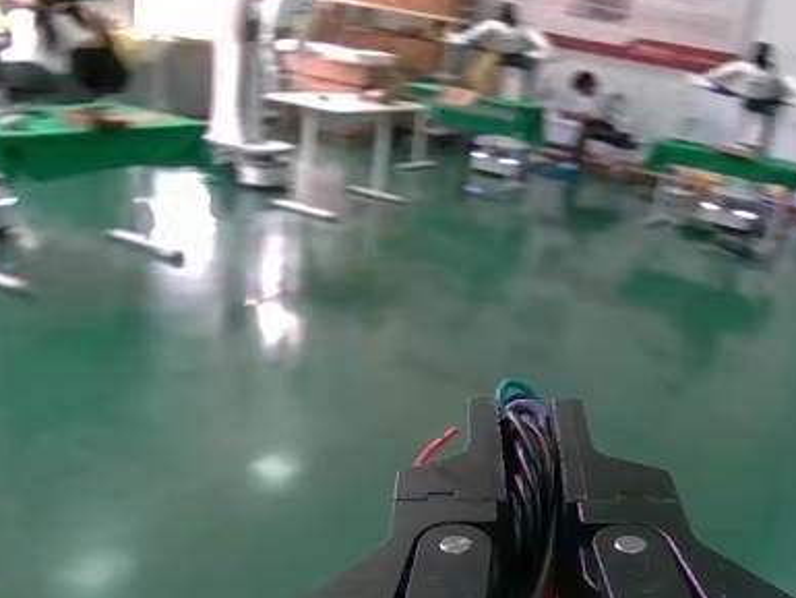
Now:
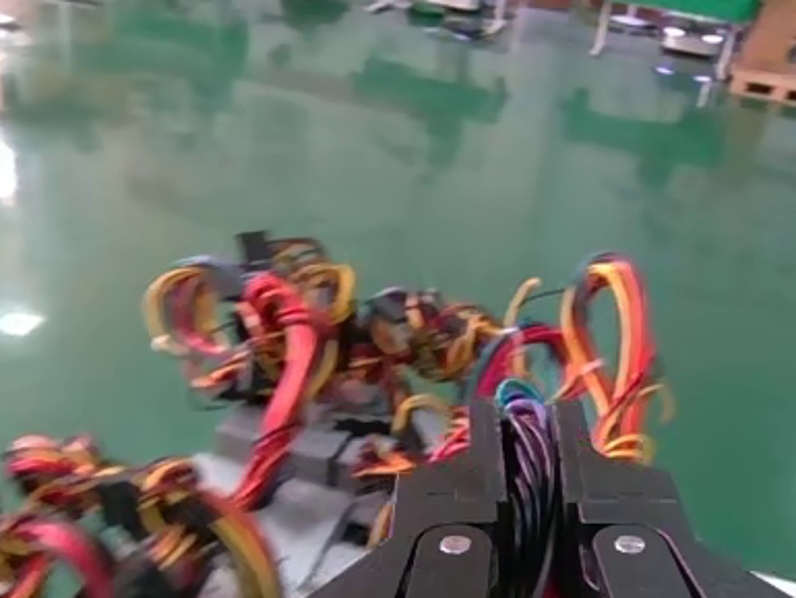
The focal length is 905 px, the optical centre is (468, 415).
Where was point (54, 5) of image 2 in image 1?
[367, 203]
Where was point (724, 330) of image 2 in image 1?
out of view
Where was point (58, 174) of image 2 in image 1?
[342, 346]
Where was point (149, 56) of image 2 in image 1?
[439, 251]
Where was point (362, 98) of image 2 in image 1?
[625, 302]
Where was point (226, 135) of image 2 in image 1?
[498, 329]
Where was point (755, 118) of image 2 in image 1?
out of view
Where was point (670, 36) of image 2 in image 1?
out of view
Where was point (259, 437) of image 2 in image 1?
out of view
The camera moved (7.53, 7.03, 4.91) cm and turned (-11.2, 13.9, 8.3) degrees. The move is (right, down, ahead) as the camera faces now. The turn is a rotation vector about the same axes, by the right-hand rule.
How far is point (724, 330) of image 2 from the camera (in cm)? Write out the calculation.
Match in image 1: out of view, so can't triangulate
Depth ≈ 315.4 cm
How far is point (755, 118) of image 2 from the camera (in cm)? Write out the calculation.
Match in image 1: out of view, so can't triangulate
Depth ≈ 529.1 cm
